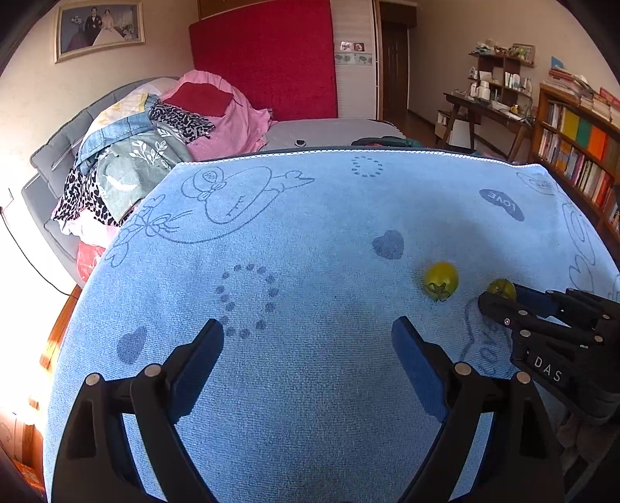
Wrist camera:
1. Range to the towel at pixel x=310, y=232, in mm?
222
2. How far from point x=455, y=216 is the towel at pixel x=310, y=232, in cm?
17
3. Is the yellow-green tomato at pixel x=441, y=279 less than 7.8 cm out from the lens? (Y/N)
N
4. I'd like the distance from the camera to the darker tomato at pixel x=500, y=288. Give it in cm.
14
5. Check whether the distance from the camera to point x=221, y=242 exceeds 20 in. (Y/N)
N
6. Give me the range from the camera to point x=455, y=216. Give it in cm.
24
